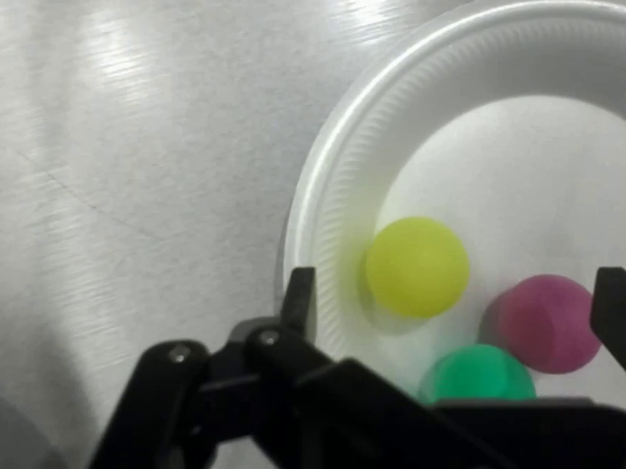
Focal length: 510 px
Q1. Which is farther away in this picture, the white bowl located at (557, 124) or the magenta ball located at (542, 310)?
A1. The white bowl.

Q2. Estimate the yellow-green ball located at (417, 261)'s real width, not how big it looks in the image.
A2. About 3.8 cm.

